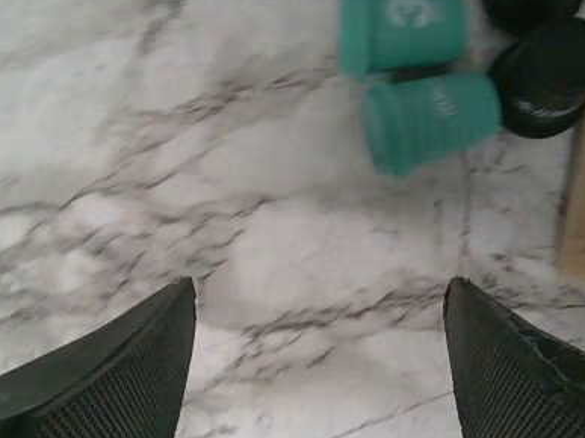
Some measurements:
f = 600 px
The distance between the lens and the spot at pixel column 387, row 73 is 22.7 centimetres.
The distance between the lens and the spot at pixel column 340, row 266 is 22.9 centimetres.
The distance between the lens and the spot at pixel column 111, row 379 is 9.2 centimetres.
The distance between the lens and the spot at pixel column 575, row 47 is 17.7 centimetres.
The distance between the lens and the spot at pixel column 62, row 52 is 25.4 centimetres.
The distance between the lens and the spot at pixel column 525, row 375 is 8.7 centimetres.
